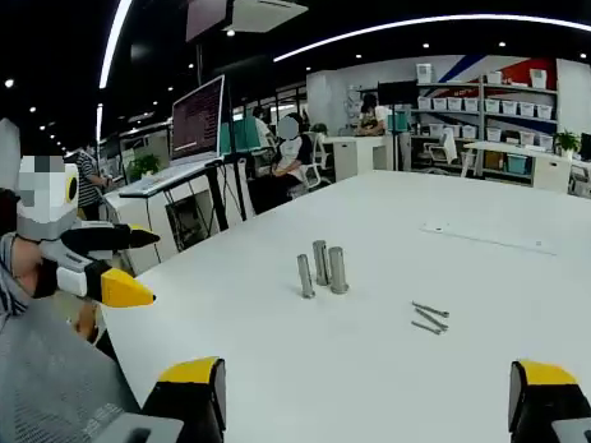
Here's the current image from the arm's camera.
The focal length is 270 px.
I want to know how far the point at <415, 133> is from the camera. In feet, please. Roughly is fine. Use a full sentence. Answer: Relative to the camera, the point at <415, 133> sits at a depth of 16 ft.
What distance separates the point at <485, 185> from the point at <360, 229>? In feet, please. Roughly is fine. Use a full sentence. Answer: Between the point at <485, 185> and the point at <360, 229>, the distance is 2 ft.
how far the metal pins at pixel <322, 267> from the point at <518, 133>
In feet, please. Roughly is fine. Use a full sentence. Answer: The estimated distance from the point at <518, 133> to the metal pins at pixel <322, 267> is 17 ft.
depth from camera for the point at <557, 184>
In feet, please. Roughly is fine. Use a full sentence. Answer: From the look of it, the point at <557, 184> is 6 ft from the camera.
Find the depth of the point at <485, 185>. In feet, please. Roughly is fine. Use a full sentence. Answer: The depth at the point at <485, 185> is 3 ft.
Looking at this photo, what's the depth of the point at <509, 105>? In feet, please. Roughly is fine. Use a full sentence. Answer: From where the picture was taken, the point at <509, 105> is about 11 ft away.
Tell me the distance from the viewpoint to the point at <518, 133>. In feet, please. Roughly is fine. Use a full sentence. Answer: The image puts the point at <518, 133> at a depth of 11 ft.
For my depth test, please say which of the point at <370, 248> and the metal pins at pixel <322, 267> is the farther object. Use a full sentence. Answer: Seen from the camera, of the point at <370, 248> and the metal pins at pixel <322, 267> the further one is the point at <370, 248>.
